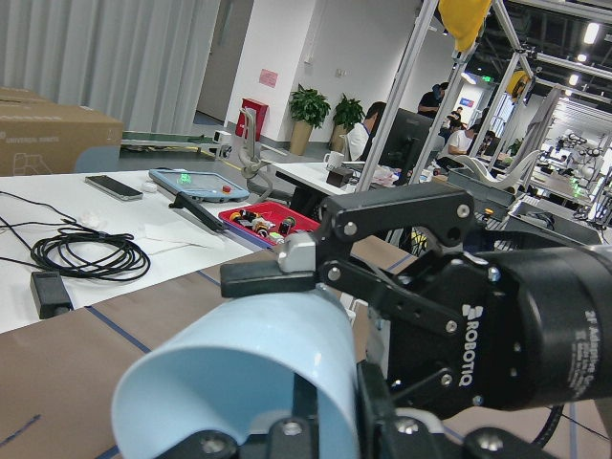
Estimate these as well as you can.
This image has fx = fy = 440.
From where the camera stands, is the point at x=446, y=270 or the point at x=71, y=281 closer? Answer: the point at x=446, y=270
Find the real distance, not the image one, between the point at x=518, y=443 and the point at x=71, y=281. Answer: about 90.0 cm
What's the extra depth of the point at x=9, y=242 beyond the point at x=485, y=397? Answer: about 70.1 cm
Which of the point at x=518, y=443 and the point at x=259, y=276 is at the front, depth-wise? Answer: the point at x=518, y=443
Tell me how far into the scene the point at x=281, y=439 sits, measured from the camera. Answer: about 10.9 cm
